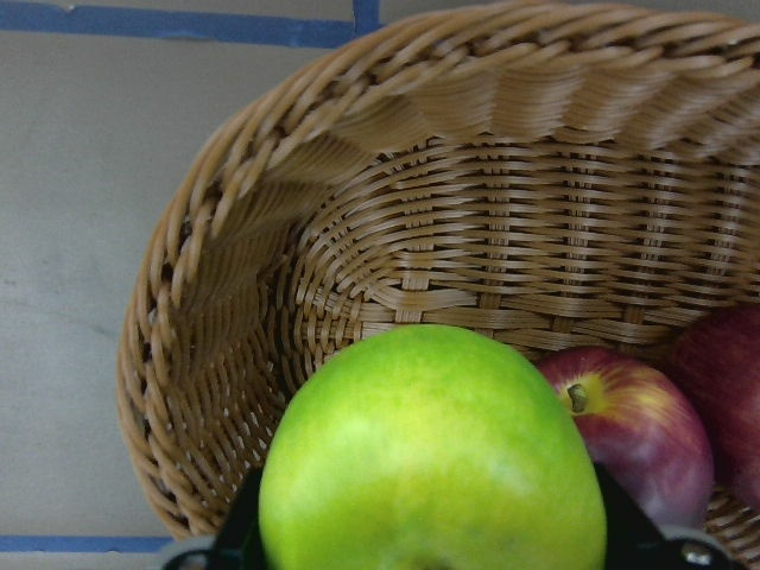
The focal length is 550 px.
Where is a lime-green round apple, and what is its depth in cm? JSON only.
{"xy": [425, 451], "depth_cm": 11.0}
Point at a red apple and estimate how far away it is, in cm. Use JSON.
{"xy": [643, 430], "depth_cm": 18.5}
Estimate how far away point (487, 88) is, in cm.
17.2
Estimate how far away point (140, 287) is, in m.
0.160
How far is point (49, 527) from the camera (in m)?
0.265
